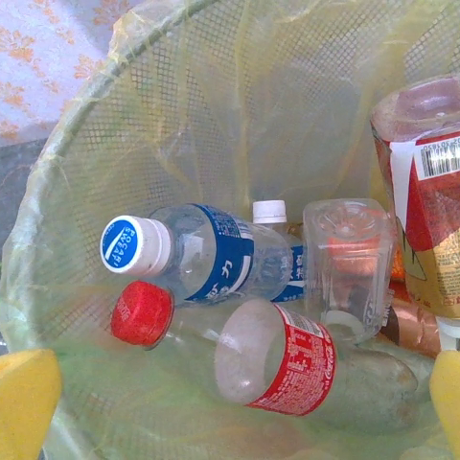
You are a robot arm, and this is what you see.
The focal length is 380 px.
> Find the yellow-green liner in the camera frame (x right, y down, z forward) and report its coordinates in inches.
(-0.6, -2.9, 9.9)
